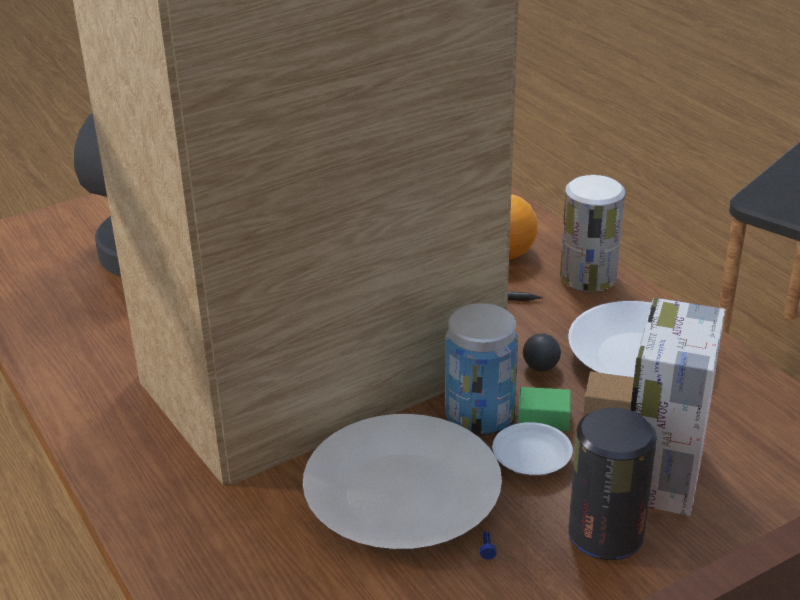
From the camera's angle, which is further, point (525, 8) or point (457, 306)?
point (525, 8)

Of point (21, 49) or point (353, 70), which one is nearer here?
point (353, 70)

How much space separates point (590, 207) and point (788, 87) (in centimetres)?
274.0

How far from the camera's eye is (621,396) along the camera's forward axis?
1167 millimetres

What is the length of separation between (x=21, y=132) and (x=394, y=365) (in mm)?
2766

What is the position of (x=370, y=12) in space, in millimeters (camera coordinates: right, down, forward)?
(-24, -232, 972)

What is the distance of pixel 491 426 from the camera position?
1170 mm

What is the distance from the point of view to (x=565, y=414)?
1.171 metres

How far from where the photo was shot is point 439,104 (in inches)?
41.63

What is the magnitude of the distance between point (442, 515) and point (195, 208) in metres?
0.356

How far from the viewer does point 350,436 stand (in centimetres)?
115.6

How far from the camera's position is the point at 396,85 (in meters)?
1.021

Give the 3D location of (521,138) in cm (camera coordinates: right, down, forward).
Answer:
(35.8, -47.5, 353.5)

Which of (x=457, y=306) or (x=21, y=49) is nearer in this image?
(x=457, y=306)

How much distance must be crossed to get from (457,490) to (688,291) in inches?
72.90

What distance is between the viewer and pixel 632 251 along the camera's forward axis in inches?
117.93

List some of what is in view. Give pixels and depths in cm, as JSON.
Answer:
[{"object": "jar", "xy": [481, 368], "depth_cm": 113.0}, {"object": "bowl", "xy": [532, 448], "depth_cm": 115.7}]

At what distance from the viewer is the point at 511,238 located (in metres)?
1.406
